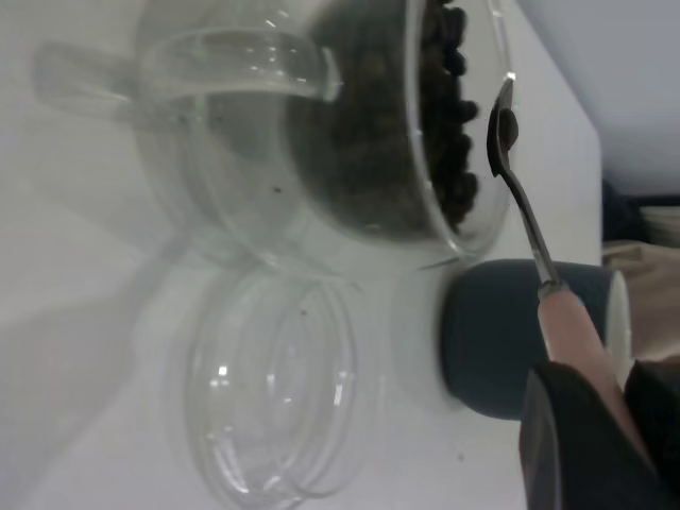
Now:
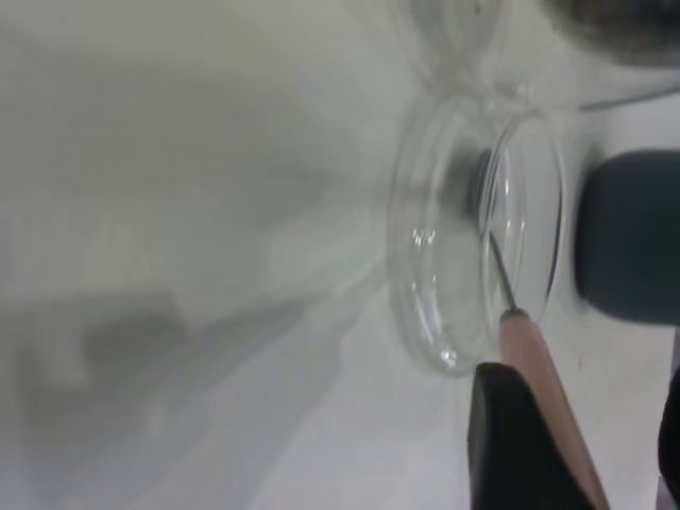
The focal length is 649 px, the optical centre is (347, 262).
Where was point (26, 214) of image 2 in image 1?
out of view
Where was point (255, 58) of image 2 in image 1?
[25, 279]
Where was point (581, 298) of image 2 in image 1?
[451, 395]
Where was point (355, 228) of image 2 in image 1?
[157, 397]
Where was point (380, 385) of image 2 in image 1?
out of view
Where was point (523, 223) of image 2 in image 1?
[373, 344]
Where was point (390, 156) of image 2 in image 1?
[197, 323]
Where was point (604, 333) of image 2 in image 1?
[492, 423]
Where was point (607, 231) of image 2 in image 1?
[465, 337]
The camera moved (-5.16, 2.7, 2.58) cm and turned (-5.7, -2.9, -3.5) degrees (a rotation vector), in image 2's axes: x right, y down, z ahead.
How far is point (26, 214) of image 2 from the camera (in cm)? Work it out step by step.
Match in image 1: out of view, so can't triangulate
Depth: about 10.1 cm
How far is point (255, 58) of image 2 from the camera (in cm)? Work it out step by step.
Match in image 1: (25, 279)
Lens distortion: small
Without the rotation = (25, 279) rotated by (5.7, 2.9, 3.5) degrees = (65, 196)
Parallax in x = 65 - 255 = -190 px
Pixels from centre = 65 - 347 = -282 px
Depth = (focal length * move right - pixels from centre * move ahead) / parallax = (649 * (-5.16) - (-282) * 2.58) / (-190) = (-3348.84 - (-727.56)) / (-190) = -2621.28 / (-190) = 13.8 cm
